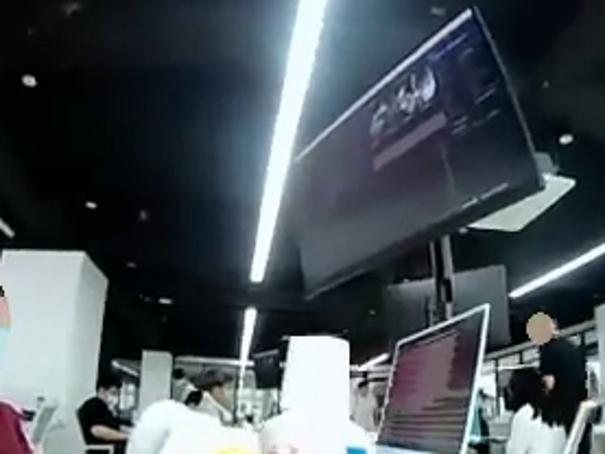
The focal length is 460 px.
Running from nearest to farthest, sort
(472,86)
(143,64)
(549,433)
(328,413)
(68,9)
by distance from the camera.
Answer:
(328,413), (472,86), (549,433), (68,9), (143,64)

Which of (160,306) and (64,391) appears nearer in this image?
(64,391)

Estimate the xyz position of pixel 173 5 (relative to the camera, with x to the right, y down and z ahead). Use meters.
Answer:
(-0.709, -1.277, 2.335)

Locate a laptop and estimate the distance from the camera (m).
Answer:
[435, 398], 0.691 m

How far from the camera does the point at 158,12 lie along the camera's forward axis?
236.9 centimetres

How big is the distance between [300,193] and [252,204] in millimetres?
3009

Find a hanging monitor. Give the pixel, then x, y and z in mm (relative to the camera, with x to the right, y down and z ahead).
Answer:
(420,140), at (208, -158, 800)

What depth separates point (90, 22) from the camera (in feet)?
7.830

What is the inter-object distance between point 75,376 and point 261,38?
371.7 centimetres

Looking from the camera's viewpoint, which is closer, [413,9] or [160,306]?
[413,9]

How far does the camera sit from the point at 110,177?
3812 mm

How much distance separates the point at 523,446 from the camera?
195.1 cm

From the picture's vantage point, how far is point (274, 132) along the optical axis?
3270 millimetres

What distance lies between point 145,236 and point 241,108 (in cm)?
223.8

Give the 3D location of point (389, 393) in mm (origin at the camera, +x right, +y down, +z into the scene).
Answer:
(182, 339, 893)

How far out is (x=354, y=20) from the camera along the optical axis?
242.6 cm

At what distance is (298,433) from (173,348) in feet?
19.840

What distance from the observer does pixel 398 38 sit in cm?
250.3

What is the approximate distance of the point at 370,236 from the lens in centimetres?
88.8
